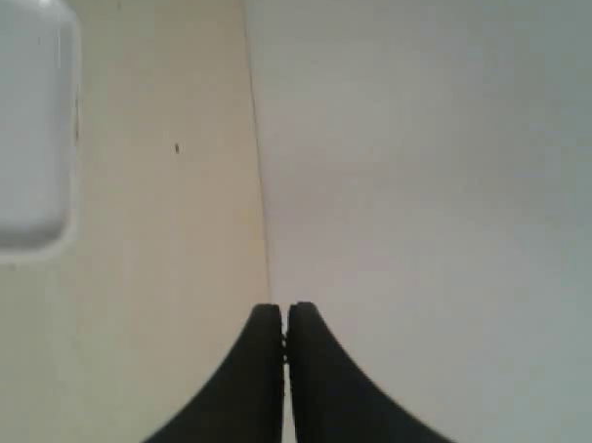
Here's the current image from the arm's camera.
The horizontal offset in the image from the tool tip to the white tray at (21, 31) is 16 cm left.
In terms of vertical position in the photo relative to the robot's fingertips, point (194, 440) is further down.
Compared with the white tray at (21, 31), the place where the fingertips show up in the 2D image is lower.
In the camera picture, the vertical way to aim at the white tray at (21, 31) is up.
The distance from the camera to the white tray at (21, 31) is 31 cm.
